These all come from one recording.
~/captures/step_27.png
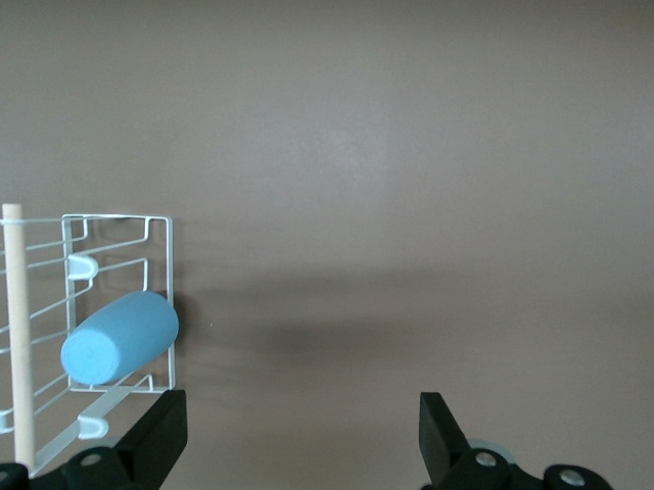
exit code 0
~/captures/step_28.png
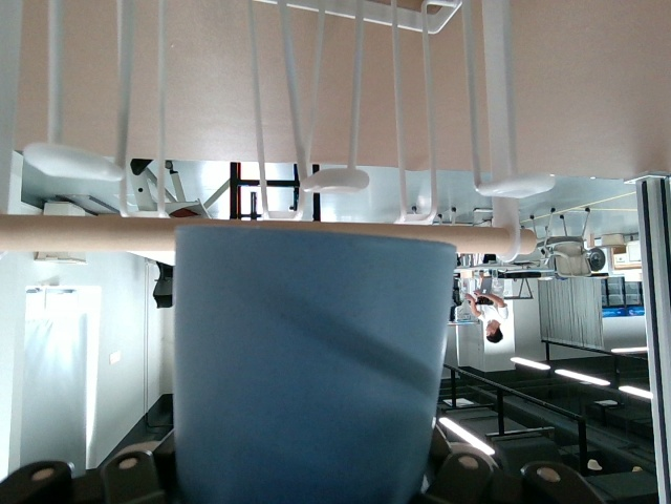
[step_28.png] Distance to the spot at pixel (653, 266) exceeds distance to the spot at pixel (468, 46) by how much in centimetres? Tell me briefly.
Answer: Roughly 43.4 centimeters farther from the camera.
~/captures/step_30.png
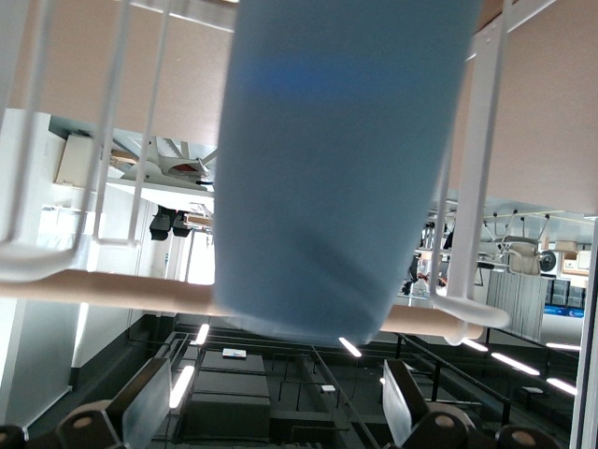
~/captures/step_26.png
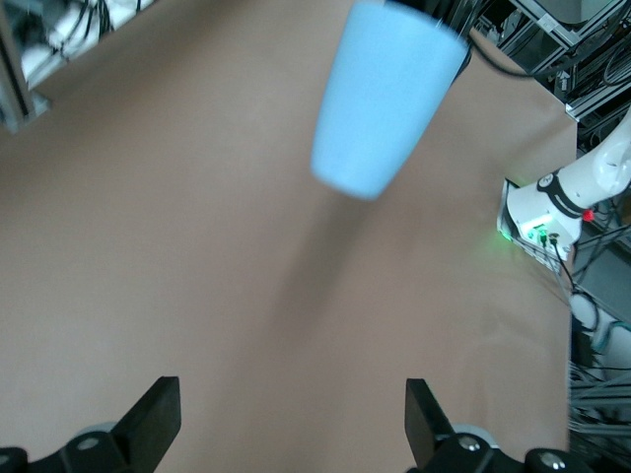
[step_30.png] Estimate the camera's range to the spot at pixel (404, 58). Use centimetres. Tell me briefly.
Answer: Its depth is about 10.9 centimeters.
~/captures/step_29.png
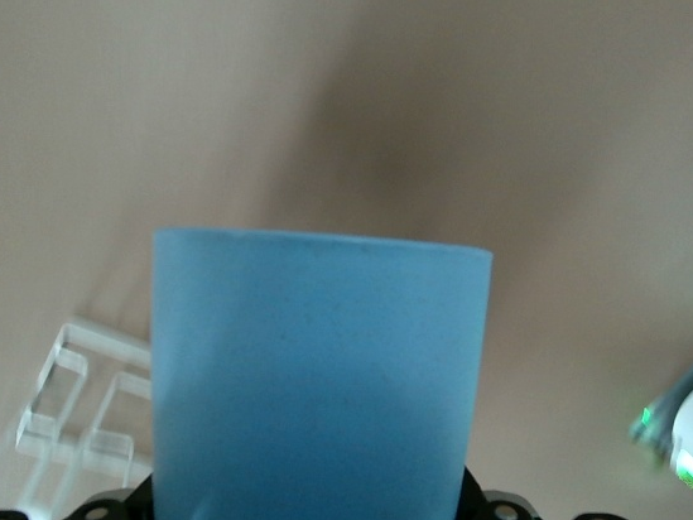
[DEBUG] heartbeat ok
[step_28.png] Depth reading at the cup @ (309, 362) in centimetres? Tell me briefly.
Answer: The depth is 8.9 centimeters.
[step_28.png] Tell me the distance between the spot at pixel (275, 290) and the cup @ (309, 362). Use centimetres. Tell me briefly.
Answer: I'd say 1.8 centimeters.
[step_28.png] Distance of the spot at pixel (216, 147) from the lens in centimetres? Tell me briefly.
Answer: The depth is 53.5 centimeters.
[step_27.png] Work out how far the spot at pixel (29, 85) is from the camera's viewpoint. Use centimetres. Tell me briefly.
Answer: 47.7 centimeters, roughly.
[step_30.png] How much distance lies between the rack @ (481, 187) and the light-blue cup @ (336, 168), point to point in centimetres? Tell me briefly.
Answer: Approximately 7.6 centimeters.
